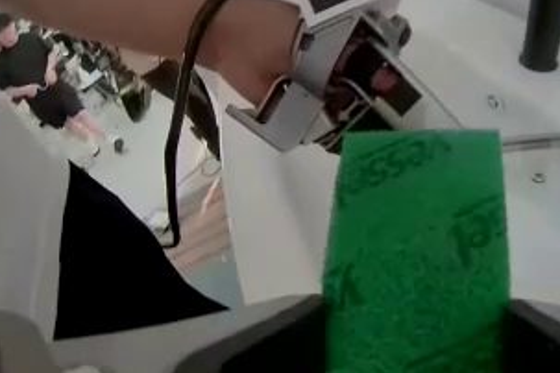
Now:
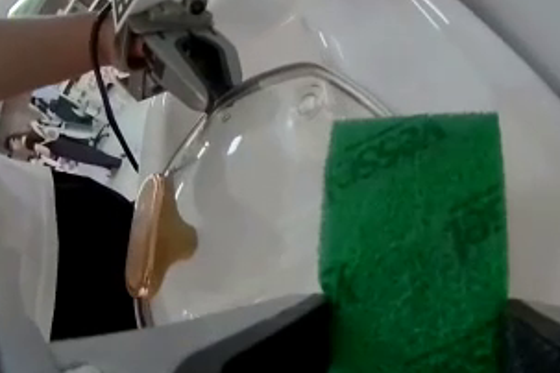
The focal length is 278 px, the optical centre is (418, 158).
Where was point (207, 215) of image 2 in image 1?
hidden
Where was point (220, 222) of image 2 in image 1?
hidden
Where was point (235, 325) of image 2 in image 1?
on the gripper
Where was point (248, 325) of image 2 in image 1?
on the gripper
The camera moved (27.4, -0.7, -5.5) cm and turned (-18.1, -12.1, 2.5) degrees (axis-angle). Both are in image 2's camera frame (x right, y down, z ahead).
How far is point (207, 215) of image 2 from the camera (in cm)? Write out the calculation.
In image 1: hidden, so can't triangulate
Depth ≈ 22.2 cm
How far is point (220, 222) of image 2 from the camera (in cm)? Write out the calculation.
In image 1: hidden, so can't triangulate
Depth ≈ 21.4 cm
